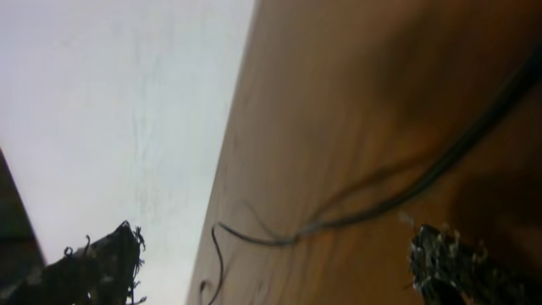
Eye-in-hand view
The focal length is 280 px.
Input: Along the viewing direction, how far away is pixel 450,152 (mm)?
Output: 110 millimetres
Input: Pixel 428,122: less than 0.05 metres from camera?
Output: no
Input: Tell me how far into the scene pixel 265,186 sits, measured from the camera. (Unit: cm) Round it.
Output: 30 centimetres
